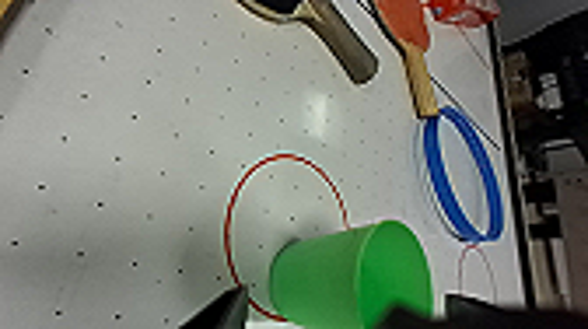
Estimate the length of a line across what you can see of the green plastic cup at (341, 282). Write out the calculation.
Actual span ~ 9.9 cm
Edges: (275, 298), (425, 263)
Apparent span = sqrt((425 - 275)**2 + (298 - 263)**2) = 154 px
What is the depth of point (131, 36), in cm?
19.2
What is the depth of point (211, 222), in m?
0.202
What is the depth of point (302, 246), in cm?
21.0
